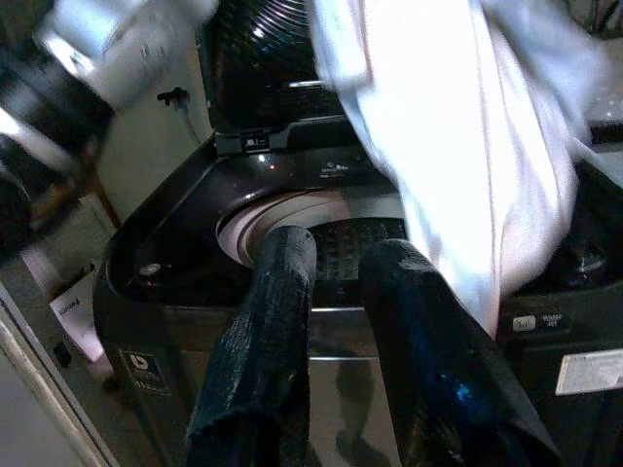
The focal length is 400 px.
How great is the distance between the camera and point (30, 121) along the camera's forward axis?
0.20 m

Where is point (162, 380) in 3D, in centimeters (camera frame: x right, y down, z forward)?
(-15.7, 16.1, 41.1)

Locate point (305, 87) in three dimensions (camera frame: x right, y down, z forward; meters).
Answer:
(-0.012, -0.253, 0.701)

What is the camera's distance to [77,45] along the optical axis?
0.640ft

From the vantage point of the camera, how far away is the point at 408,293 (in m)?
0.07

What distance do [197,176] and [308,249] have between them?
2.136 feet

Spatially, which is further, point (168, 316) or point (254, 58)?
point (254, 58)

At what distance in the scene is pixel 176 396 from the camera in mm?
418

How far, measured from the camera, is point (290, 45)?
26.41 inches

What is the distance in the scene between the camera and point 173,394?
41.8 cm

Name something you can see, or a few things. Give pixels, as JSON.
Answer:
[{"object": "drum", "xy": [293, 219]}, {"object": "cloth", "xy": [458, 147]}]

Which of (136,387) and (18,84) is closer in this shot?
(18,84)

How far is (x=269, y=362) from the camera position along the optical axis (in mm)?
59

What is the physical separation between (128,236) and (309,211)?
31.3 centimetres

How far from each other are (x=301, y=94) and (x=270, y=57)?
8.3 centimetres

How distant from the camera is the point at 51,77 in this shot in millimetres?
195

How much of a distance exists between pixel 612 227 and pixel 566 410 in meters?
0.18

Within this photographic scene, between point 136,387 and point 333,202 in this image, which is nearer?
point 136,387
